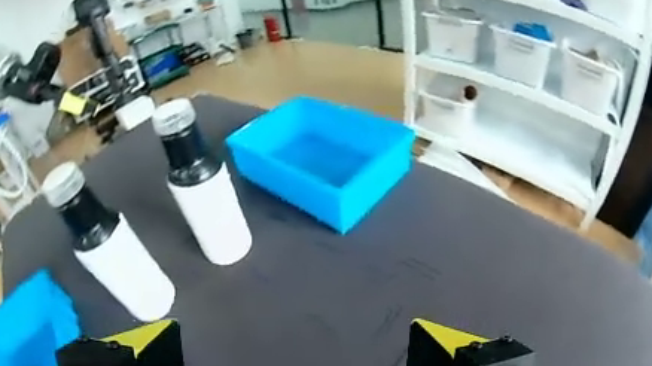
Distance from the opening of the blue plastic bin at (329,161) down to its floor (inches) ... 2.7 inches
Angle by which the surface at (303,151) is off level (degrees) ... 3 degrees
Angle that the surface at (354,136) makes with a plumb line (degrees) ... 7 degrees
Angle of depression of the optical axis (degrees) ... 39 degrees
